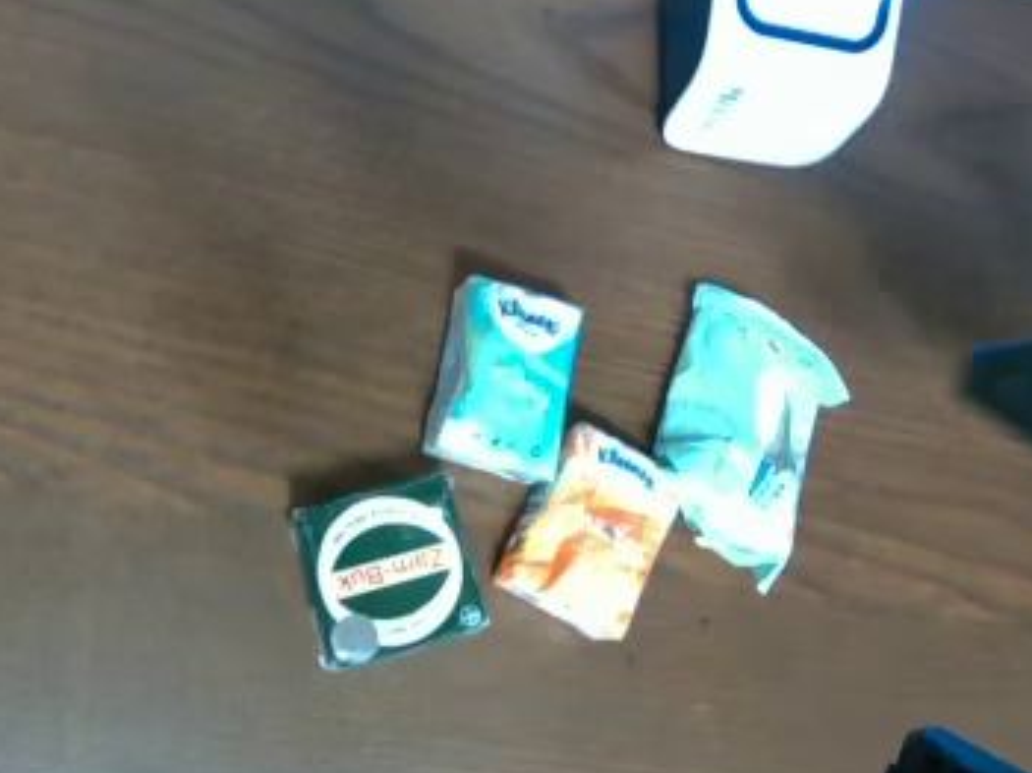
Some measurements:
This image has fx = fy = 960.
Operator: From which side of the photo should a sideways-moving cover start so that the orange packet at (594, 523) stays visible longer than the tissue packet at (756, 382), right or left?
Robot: Right.
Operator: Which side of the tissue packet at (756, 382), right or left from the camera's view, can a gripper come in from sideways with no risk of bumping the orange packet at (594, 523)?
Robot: Right.
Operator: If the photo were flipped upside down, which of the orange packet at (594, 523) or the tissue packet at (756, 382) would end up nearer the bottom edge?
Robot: The tissue packet.
